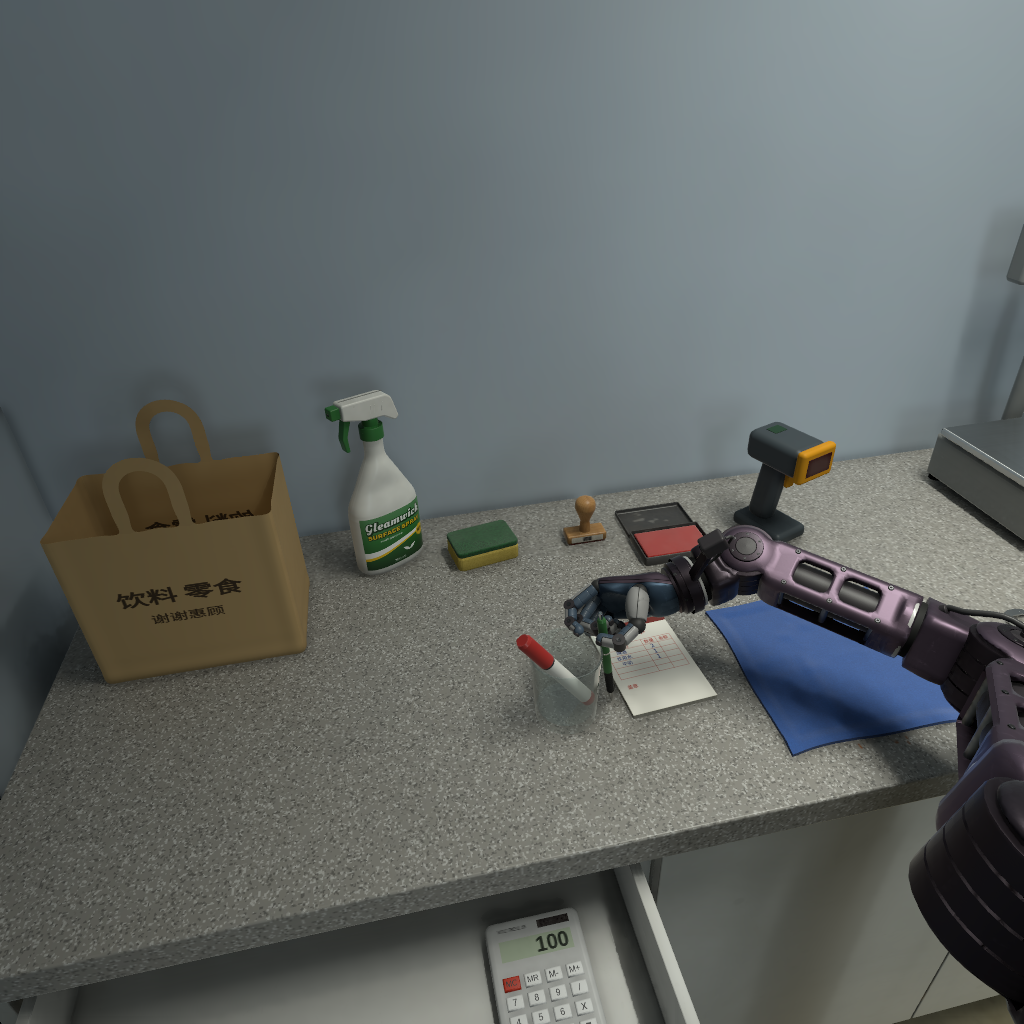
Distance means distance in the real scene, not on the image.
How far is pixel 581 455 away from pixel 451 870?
68.7cm

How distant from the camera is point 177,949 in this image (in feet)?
2.108

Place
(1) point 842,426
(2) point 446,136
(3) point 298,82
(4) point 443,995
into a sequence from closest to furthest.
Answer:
(4) point 443,995 < (3) point 298,82 < (2) point 446,136 < (1) point 842,426

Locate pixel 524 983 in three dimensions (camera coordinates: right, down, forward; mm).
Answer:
(12, 468, 719)

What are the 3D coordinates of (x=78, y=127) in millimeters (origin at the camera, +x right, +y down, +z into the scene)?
(-493, -437, 823)

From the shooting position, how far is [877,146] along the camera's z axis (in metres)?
1.017

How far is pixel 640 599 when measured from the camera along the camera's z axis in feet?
2.546

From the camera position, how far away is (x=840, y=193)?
41.05 inches

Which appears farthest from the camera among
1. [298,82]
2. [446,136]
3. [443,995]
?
[446,136]

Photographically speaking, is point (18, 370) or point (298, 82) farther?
point (18, 370)

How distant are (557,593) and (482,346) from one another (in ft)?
1.225

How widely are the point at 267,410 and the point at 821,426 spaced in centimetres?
91.4

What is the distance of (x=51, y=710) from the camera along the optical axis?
0.866 meters

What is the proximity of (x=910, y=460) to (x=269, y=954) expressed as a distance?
4.054 feet

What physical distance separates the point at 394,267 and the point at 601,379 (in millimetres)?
354

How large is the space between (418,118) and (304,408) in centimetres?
41.5

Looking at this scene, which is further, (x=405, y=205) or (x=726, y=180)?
(x=726, y=180)

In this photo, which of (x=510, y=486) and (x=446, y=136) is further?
(x=510, y=486)

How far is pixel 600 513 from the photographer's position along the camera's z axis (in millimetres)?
1184

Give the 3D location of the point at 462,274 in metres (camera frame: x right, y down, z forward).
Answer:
(-0.068, -0.327, 0.996)

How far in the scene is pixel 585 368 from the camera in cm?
110.7

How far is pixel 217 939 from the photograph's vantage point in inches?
25.46

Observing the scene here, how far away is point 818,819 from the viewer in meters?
0.745
